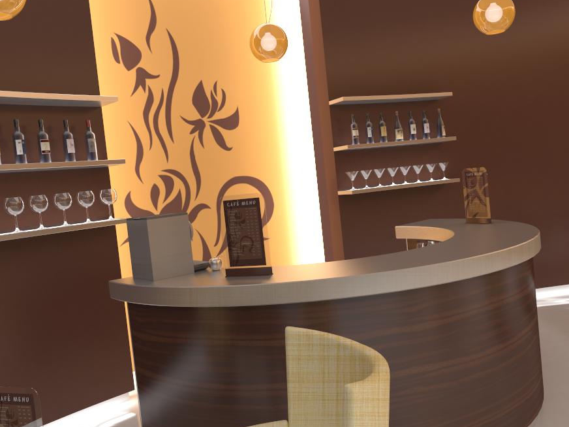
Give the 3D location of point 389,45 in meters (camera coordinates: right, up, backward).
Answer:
(1.06, 1.70, -5.82)

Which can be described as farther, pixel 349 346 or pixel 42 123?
pixel 42 123

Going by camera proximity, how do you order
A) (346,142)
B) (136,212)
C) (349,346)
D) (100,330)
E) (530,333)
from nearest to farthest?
(349,346), (530,333), (100,330), (136,212), (346,142)

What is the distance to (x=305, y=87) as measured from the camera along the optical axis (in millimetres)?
6327

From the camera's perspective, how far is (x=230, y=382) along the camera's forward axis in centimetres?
281

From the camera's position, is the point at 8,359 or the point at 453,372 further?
the point at 8,359

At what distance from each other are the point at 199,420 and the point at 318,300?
908 millimetres

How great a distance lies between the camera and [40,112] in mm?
3973

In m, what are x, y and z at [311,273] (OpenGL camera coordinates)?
(0.13, -0.29, -2.79)

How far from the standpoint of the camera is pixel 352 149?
5507mm

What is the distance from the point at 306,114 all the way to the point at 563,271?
3335 mm

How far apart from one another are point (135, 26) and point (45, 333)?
285 cm

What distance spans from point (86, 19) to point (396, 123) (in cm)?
299

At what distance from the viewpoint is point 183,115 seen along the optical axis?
552cm

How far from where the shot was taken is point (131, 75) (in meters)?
5.23

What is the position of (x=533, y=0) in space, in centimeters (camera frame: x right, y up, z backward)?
(269, 230, -620)

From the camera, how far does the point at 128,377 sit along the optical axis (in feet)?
14.4

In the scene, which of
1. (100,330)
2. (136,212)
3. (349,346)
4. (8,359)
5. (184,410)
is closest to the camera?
(349,346)

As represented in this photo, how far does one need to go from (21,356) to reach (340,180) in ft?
10.3

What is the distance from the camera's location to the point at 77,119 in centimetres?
417

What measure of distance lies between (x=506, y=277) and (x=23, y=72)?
3.30m

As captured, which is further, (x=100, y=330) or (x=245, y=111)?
(x=245, y=111)

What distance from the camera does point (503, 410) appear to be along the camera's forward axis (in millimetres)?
2988
